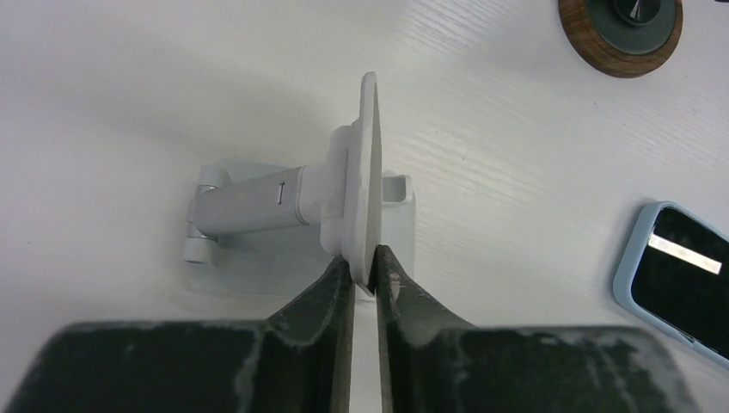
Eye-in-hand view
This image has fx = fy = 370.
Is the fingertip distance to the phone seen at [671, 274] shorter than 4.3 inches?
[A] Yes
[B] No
[B] No
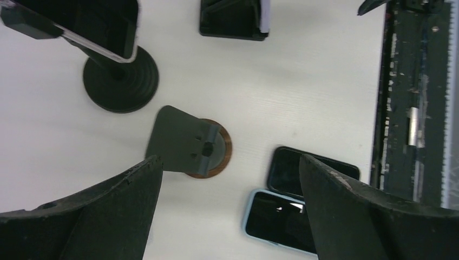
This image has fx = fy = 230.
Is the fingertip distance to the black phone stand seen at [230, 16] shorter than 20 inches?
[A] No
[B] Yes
[B] Yes
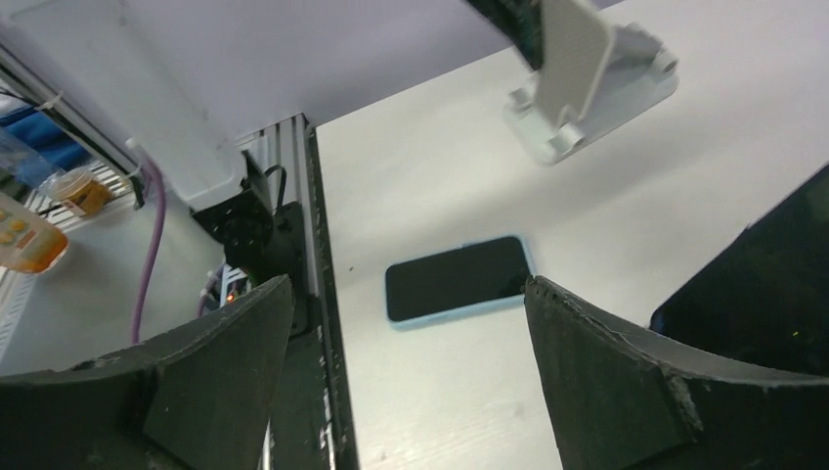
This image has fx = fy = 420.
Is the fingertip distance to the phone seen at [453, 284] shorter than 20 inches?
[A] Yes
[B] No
[A] Yes
